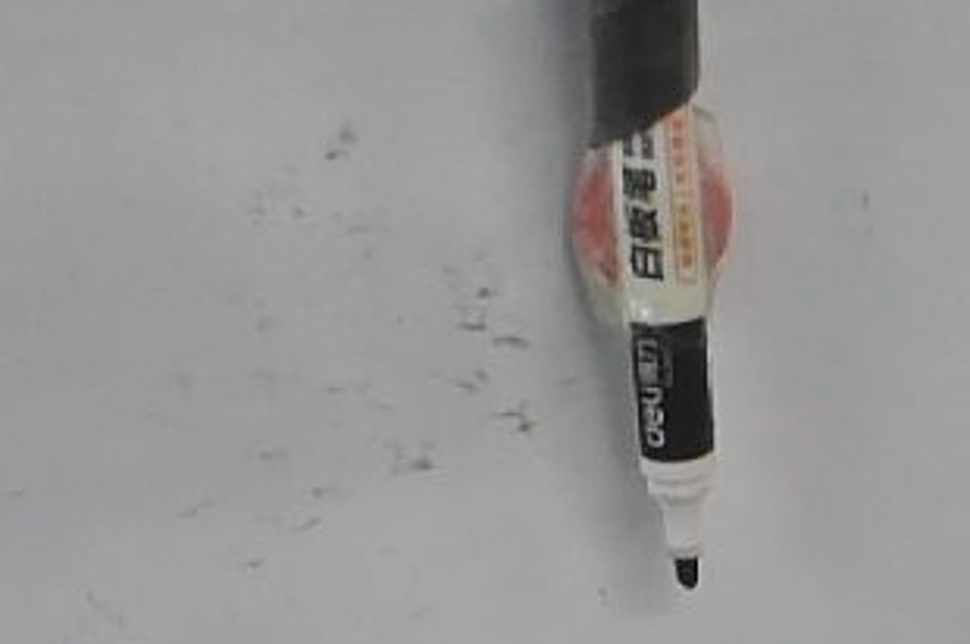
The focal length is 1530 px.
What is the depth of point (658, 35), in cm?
25.8
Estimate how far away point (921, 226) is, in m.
0.299
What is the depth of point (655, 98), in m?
0.263
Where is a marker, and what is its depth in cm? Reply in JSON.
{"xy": [649, 220], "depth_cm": 27.2}
